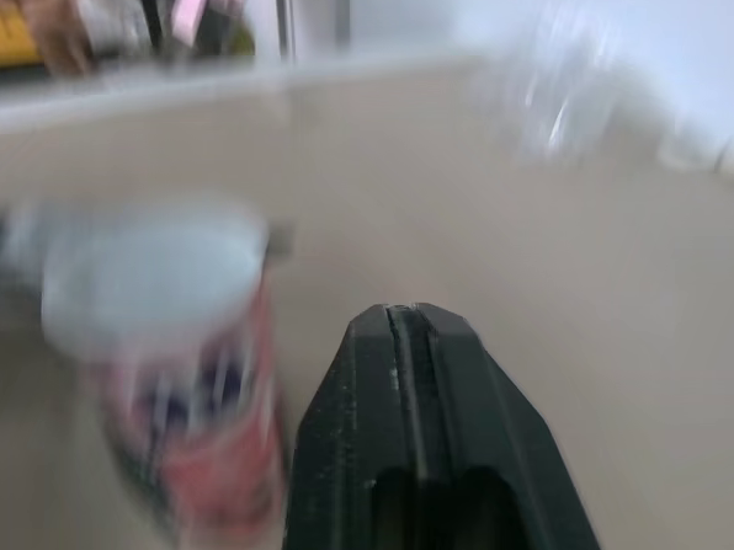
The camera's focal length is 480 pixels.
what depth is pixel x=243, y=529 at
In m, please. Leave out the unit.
0.194
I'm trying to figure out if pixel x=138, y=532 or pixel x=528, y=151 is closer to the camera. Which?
pixel x=138, y=532
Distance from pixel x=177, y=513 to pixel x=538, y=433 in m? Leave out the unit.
0.179
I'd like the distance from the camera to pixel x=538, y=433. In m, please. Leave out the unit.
0.062
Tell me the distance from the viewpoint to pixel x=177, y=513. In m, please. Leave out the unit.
0.192
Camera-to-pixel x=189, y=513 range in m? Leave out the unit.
0.186
